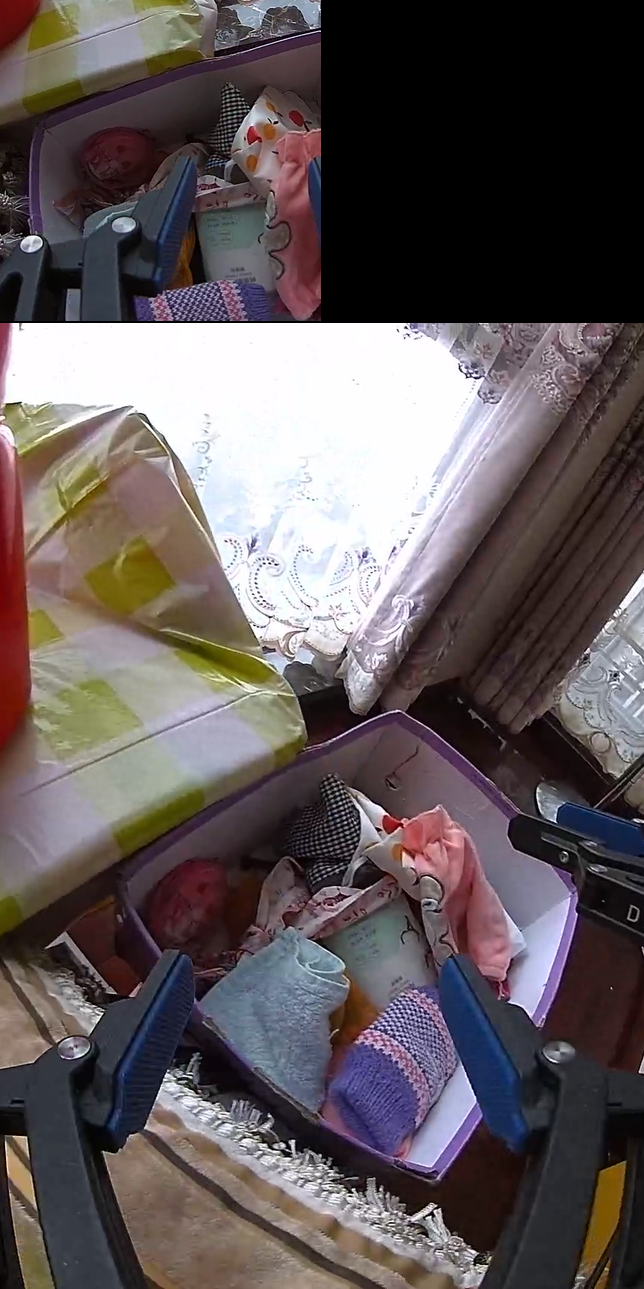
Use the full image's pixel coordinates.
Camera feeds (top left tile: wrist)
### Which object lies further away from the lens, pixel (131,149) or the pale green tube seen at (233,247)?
Pixel (131,149).

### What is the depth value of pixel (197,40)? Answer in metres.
Approximately 0.256 m.

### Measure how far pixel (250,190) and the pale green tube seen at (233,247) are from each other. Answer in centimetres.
Approximately 5.2 cm.

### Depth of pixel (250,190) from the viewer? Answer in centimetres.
Approximately 26.1 cm.

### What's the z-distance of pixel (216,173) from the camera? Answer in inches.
Approximately 11.4 in.

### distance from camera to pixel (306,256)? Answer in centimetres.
Approximately 22.8 cm.

